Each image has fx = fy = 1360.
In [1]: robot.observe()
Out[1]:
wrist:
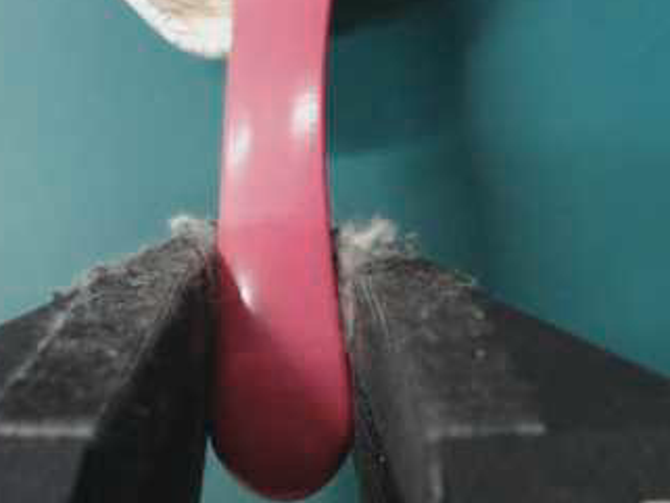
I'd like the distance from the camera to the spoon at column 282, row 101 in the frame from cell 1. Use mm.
Roughly 166 millimetres from the viewpoint.
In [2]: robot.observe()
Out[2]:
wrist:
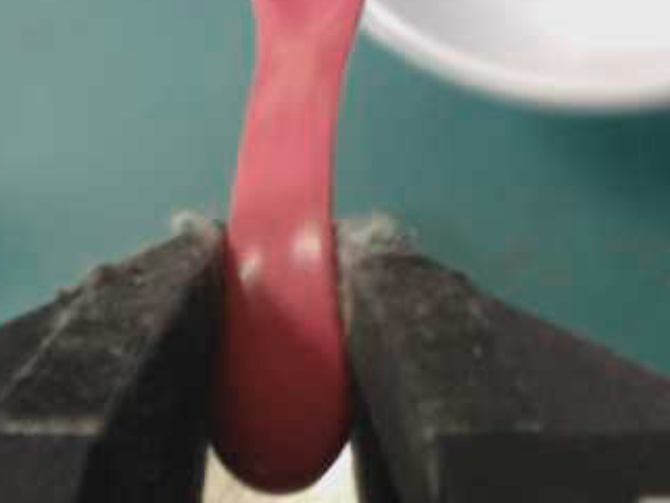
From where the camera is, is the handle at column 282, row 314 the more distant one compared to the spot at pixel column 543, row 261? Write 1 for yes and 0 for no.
0
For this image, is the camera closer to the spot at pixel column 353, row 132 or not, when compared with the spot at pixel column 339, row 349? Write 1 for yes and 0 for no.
0
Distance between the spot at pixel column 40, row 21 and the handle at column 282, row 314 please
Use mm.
roughly 263 millimetres
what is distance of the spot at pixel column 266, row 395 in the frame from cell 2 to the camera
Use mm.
Approximately 154 millimetres.
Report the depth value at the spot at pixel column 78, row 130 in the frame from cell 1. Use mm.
That's 214 millimetres.
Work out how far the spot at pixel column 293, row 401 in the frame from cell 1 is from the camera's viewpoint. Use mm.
That's 155 millimetres.
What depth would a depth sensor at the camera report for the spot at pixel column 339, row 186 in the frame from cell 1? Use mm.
That's 205 millimetres.
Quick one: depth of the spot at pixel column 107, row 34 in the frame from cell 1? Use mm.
Around 220 millimetres.
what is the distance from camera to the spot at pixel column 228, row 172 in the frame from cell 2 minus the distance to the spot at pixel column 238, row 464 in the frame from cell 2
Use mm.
208 millimetres more distance.
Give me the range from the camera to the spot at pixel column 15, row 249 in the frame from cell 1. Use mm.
Close to 207 millimetres.
